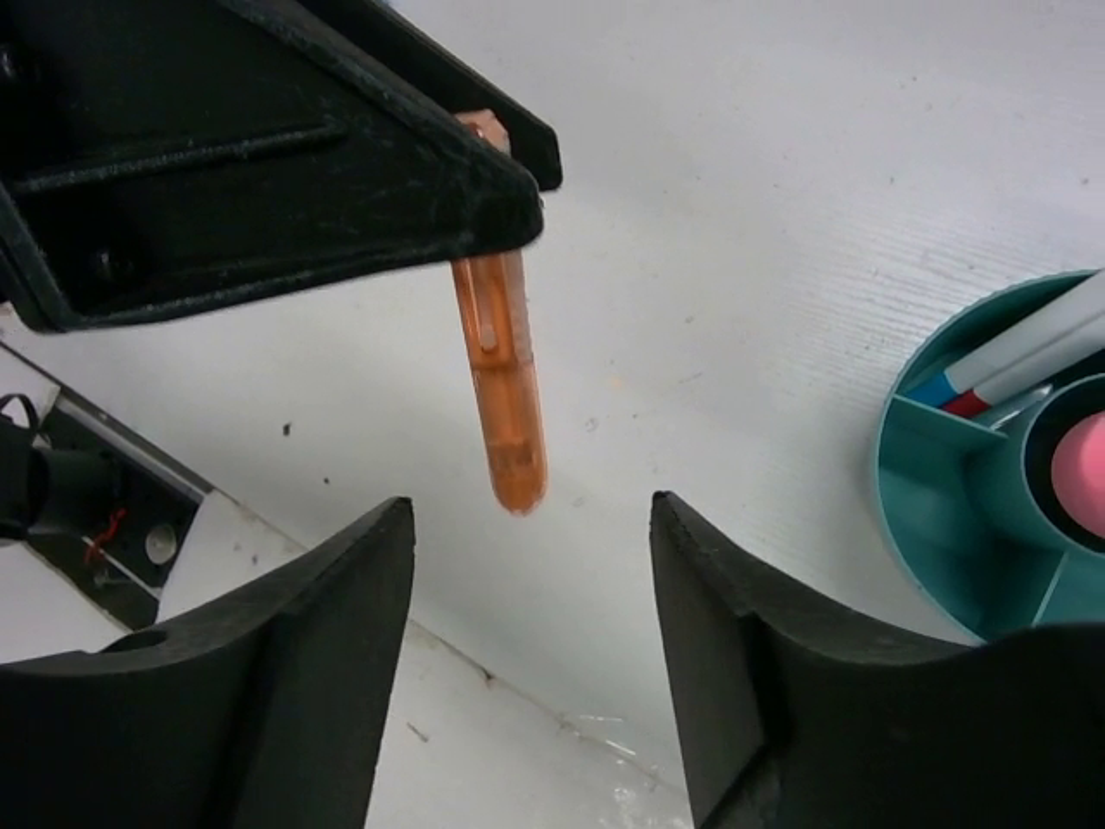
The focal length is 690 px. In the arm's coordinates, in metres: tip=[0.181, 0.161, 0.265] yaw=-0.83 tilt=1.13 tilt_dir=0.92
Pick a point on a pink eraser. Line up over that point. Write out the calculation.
Pink eraser: at (1079, 453)
Going straight down, the gripper lands at: (532, 507)
Error right in the image ≈ 0.130 m
Error up in the image ≈ 0.018 m
Image right, in the arm's axes = (cos(yaw), sin(yaw)) = (cos(-0.83), sin(-0.83)) = (0.675, -0.738)
Image up, in the arm's axes = (-sin(yaw), cos(yaw)) = (0.738, 0.675)
Move = error right × image right + error up × image up = 0.130 × (0.675, -0.738) + 0.018 × (0.738, 0.675) = (0.101, -0.084) m
New position = tip + move = (0.181, 0.161) + (0.101, -0.084) = (0.282, 0.077) m
Distance to move = √(0.101² + (-0.084)²) = 0.131 m
Lined up to begin with (within 0.02 m)? 0.131 ≥ 0.02, so no
